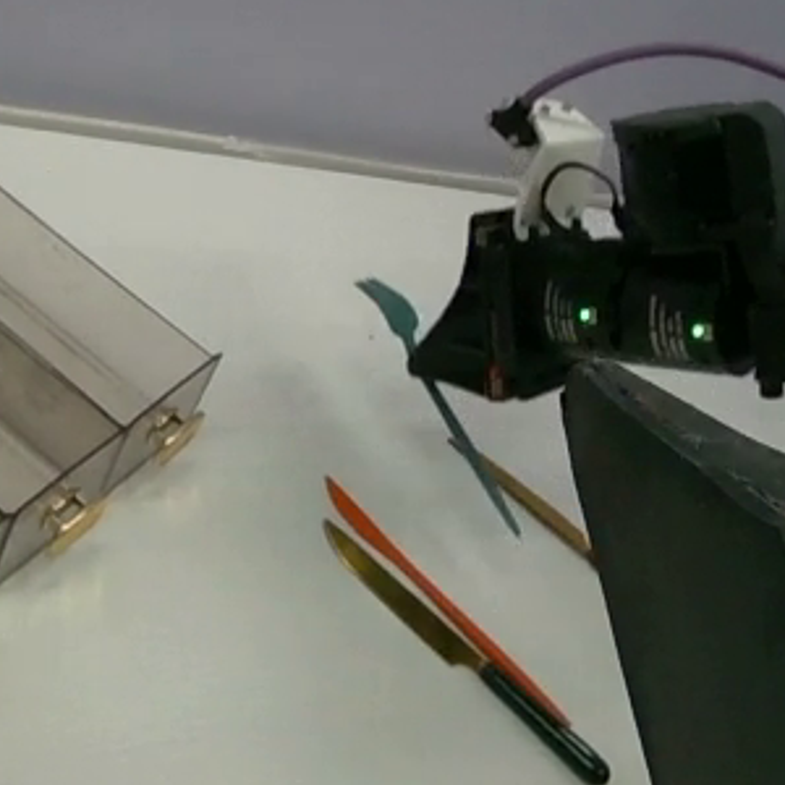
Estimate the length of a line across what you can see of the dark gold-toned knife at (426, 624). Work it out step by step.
Real size ≈ 18.7 cm
Endpoints: (328, 538), (606, 780)
Size in pixels = sqrt((606 - 328)^2 + (780 - 538)^2) = 369 px
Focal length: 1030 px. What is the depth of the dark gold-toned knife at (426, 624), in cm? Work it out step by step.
Depth = focal length * real size / size in pixels = 1030 * 18.7 / 369 = 52.2 cm
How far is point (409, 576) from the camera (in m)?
0.576
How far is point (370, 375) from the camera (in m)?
0.691
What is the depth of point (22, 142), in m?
0.737
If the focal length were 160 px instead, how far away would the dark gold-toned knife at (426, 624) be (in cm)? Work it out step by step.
Depth = focal length * real size / size in pixels = 160 * 18.7 / 369 = 8.1 cm
